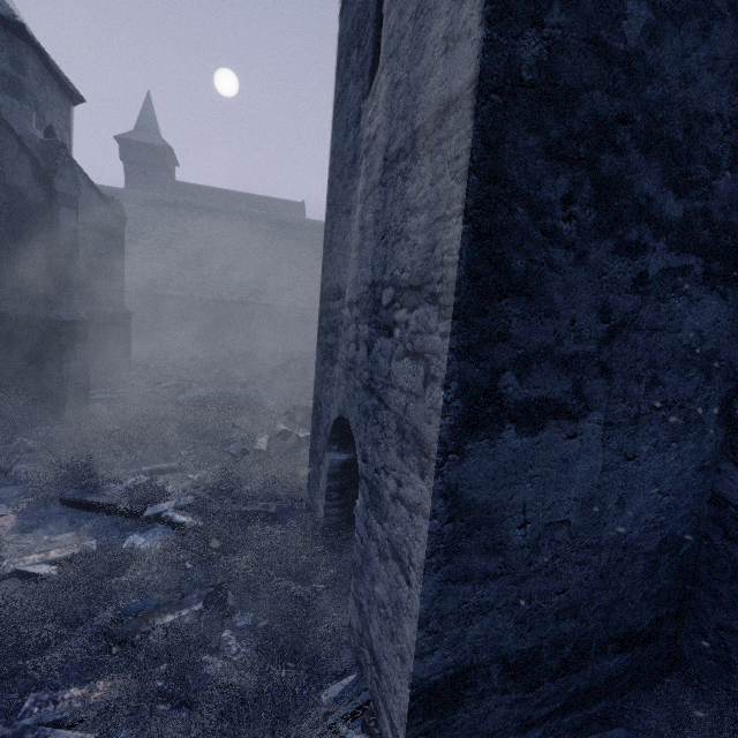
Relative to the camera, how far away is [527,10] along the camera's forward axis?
5.69 feet

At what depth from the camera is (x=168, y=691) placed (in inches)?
104

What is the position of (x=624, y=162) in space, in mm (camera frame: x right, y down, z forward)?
(1424, -1154, 2057)

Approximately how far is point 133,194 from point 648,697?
2967cm

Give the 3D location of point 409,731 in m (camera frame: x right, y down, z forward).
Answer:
(0.24, 2.16, 2.20)

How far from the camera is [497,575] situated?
2.23m

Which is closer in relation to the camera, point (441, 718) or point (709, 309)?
point (441, 718)

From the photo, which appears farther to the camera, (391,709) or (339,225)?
(339,225)

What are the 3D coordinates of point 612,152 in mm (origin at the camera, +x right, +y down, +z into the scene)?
(1336, -1184, 2021)

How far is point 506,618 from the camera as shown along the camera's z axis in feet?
7.58

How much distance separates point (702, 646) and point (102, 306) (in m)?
13.0

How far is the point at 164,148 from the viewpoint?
3231 centimetres

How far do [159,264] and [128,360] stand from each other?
11575mm

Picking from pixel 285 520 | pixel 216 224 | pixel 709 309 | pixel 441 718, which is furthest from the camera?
pixel 216 224

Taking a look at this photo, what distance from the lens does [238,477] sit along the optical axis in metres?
5.28

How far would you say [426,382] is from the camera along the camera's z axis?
209 cm

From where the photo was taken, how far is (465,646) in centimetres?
223

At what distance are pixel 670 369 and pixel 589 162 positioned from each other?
1.46 meters

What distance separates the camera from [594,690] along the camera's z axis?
272cm

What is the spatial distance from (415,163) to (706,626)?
4026 mm

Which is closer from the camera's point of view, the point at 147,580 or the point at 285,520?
the point at 147,580

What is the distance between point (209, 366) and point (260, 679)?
41.8ft

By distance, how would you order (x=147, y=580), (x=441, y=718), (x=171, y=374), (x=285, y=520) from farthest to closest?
(x=171, y=374)
(x=285, y=520)
(x=147, y=580)
(x=441, y=718)
